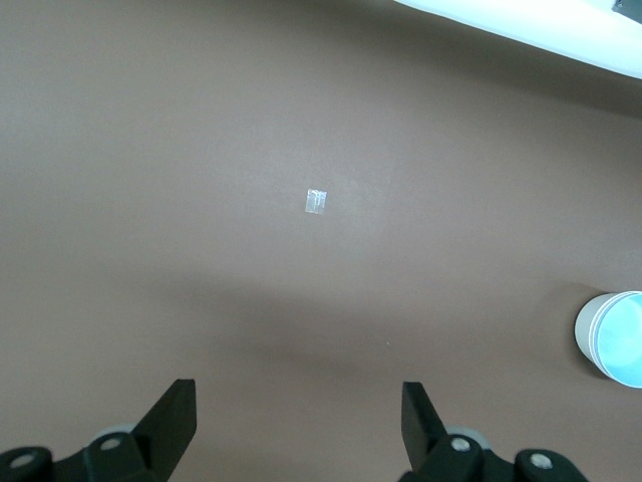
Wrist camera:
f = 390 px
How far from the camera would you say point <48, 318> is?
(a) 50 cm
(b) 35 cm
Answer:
a
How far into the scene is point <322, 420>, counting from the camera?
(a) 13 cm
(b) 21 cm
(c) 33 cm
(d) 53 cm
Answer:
d
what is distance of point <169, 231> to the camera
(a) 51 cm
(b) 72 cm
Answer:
a
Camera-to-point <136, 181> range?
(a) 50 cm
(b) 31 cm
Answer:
a
